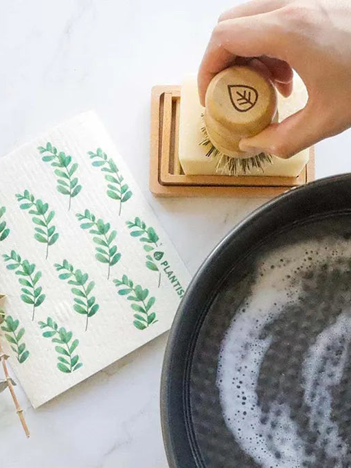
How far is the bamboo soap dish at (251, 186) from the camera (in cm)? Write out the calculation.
Endpoints: (149, 149), (314, 150)
Real size ≈ 14.8 cm
Size in pixels = √((314 − 149)² + (150 − 149)²) = 165 px
Focal length ≈ 630 px
Depth = focal length × real size / size in pixels = 630 × 14.8 / 165 = 56.5 cm
